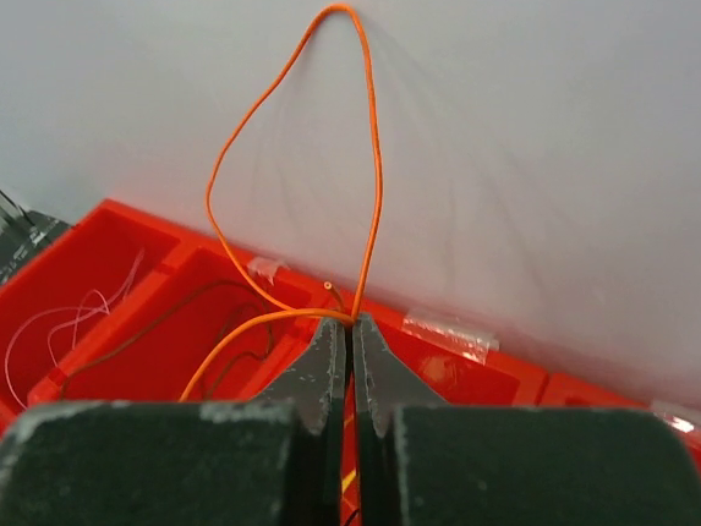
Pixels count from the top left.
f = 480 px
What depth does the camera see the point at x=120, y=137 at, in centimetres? 30.1
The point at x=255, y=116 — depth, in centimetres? 21.8
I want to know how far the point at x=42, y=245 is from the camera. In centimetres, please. 51.6
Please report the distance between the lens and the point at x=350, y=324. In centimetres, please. 13.2
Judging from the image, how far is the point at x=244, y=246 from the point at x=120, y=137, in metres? 0.103
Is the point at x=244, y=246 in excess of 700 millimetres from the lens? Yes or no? No
